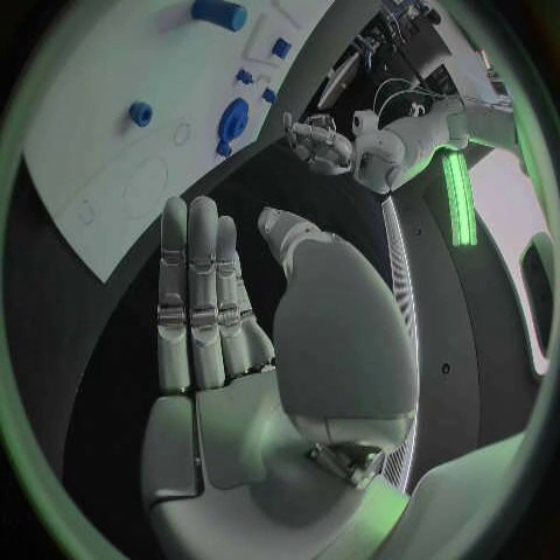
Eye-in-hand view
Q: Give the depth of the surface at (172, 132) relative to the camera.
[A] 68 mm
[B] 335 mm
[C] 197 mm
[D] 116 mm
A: D
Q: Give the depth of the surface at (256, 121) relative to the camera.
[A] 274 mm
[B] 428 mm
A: A
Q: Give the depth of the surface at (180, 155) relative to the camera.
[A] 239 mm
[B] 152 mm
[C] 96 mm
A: B
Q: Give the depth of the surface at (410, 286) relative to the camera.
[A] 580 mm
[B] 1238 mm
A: B
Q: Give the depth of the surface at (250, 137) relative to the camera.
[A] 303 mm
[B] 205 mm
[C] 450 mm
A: A
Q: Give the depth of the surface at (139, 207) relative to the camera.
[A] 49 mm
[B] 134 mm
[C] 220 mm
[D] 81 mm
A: B
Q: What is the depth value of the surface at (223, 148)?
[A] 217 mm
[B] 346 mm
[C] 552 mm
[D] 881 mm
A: A
